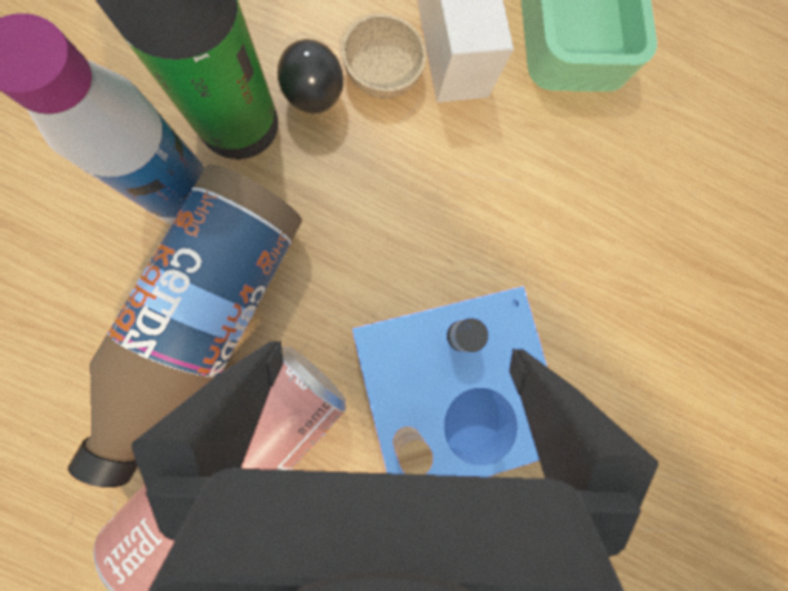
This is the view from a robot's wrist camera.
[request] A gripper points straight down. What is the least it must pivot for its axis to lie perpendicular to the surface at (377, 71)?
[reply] 0°
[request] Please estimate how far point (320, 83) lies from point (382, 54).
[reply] 7 cm
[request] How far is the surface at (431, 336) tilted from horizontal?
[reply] 0°
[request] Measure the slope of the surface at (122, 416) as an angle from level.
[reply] 29°
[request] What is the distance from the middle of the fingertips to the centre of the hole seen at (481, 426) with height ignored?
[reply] 7 cm
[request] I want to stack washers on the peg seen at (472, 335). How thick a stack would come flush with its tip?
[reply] 2 cm
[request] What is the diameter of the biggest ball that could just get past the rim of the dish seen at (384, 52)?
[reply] 5 cm
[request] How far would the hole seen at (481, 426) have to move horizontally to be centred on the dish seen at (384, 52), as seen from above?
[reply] 25 cm
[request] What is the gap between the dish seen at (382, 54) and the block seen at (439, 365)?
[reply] 15 cm
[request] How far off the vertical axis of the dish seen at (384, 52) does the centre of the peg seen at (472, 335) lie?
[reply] 20 cm
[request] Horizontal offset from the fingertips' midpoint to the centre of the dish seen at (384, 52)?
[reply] 20 cm
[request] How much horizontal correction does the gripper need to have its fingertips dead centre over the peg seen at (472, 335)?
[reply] 5 cm
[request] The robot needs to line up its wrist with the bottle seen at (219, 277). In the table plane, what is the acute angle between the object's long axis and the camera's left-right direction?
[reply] 65°
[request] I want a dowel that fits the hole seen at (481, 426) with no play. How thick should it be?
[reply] 4 cm
